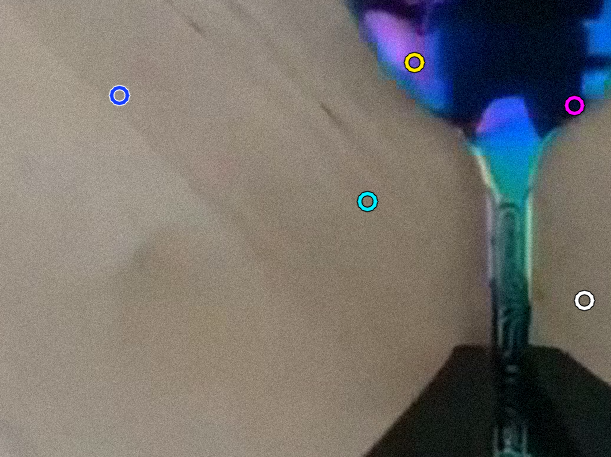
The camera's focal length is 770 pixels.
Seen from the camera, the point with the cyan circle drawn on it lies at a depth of 10.1cm.
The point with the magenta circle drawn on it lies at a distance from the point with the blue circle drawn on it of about 5.8cm.
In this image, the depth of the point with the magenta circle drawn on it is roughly 8.6cm.
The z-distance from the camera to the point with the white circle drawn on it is 9.7cm.
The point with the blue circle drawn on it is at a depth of 10.5cm.
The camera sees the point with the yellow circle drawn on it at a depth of 8.9cm.
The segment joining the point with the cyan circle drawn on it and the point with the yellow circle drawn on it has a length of 2.0cm.
